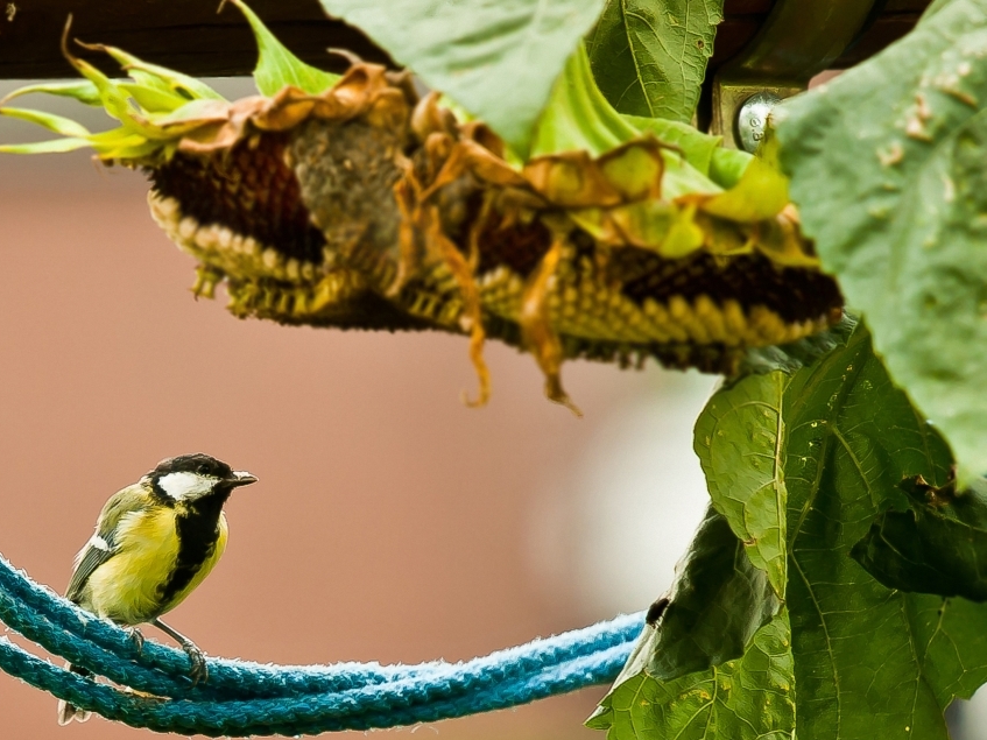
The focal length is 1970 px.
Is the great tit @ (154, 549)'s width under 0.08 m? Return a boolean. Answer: true
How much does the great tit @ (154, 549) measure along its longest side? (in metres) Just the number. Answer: 0.130
